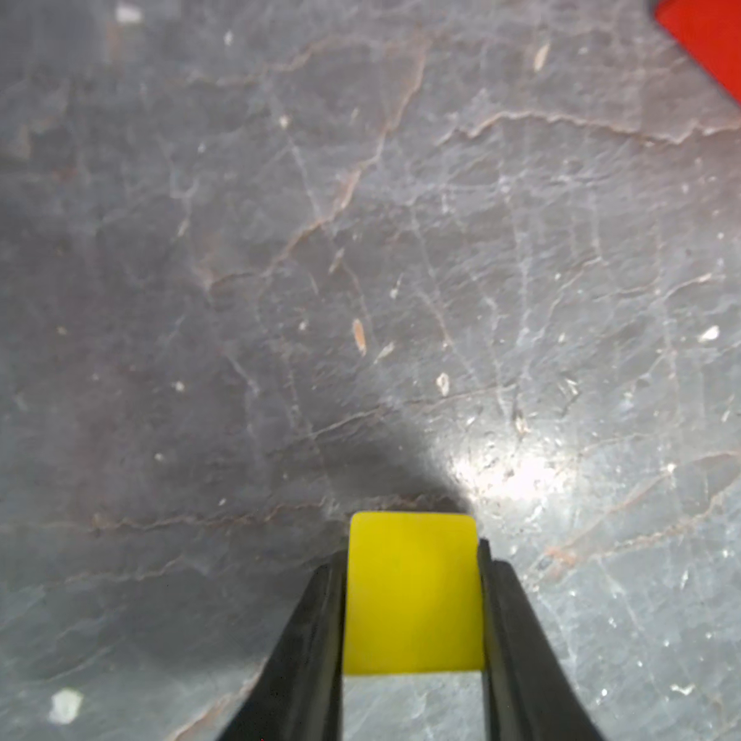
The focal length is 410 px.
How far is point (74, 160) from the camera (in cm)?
7.3
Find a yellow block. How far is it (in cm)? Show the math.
Position in the image: (416, 606)
Opposite edges: (347, 593), (481, 593)
Size in pixels = 481 - 347 = 134 px
Physical size ≈ 2.8 cm
Depth = focal length · physical size / size in pixels = 410 · 2.8 / 134 = 8.6 cm
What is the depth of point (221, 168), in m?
0.078
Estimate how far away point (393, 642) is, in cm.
8.3
